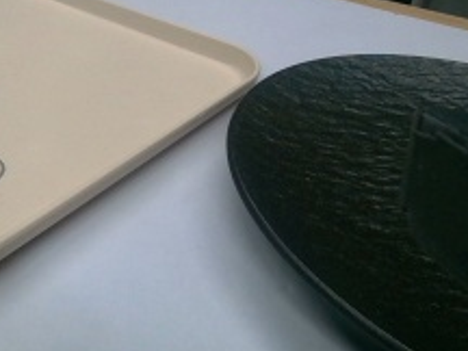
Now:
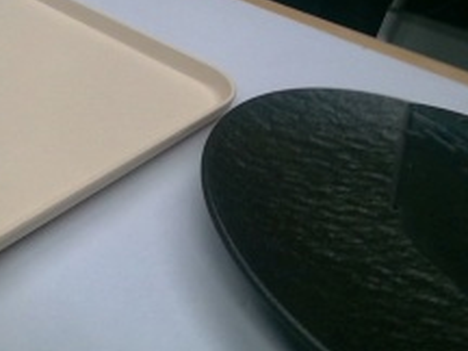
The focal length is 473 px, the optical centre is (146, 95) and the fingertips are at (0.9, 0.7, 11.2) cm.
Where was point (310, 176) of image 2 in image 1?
[348, 147]
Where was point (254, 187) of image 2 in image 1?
[286, 162]
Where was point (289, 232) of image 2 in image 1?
[327, 207]
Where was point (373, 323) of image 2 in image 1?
[433, 299]
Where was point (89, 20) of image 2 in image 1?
[104, 13]
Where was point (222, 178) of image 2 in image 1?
[250, 156]
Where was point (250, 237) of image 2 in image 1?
[284, 214]
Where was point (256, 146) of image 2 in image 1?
[286, 120]
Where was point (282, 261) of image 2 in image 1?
[323, 237]
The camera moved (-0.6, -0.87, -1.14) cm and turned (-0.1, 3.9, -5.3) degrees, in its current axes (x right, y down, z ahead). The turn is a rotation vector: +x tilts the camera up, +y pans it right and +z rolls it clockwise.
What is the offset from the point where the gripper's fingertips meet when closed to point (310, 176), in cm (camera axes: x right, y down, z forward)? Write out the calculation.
Same point in image 1: (348, 147)
Lens distortion: small
Without the rotation = (348, 147) rotated by (0.1, -3.9, 5.3) degrees = (306, 161)
Disparity in y = 161 - 176 = -15 px
Pixels from centre = 161 - 95 = 66 px
Depth = (focal length * move down - pixels from centre * move ahead) / disparity = (473 * (-0.87) - 66 * (-1.14)) / (-15) = (-411.51 - (-75.24)) / (-15) = -336.27 / (-15) = 22.4 cm
Right of the camera = (x - centre x) * depth / focal length = (310 - 146) * 22.4 / 473 = 7.8 cm
Down from the camera = (y - centre y) * depth / focal length = (176 - 95) * 22.4 / 473 = 3.8 cm
Offset = (right, down, depth) - fingertips = (7.8, 3.8, 22.4) - (0.9, 0.7, 11.2) = (6.9, 3.1, 11.2) cm
Would the fingertips close on that exact spot? no
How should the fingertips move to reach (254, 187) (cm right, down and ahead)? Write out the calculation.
Same point in image 1: (286, 162)
Lens distortion: small
Without the rotation = (286, 162) rotated by (0.1, -3.9, 5.3) degrees = (245, 171)
Disparity in y = 171 - 187 = -16 px
Pixels from centre = 171 - 95 = 76 px
Depth = (focal length * move down - pixels from centre * move ahead) / disparity = (473 * (-0.87) - 76 * (-1.14)) / (-16) = (-411.51 - (-86.64)) / (-16) = -324.87 / (-16) = 20.3 cm
Right of the camera = (x - centre x) * depth / focal length = (254 - 146) * 20.3 / 473 = 4.6 cm
Down from the camera = (y - centre y) * depth / focal length = (187 - 95) * 20.3 / 473 = 3.9 cm
Offset = (right, down, depth) - fingertips = (4.6, 3.9, 20.3) - (0.9, 0.7, 11.2) = (3.7, 3.2, 9.1) cm
Would the fingertips close on that exact spot? no
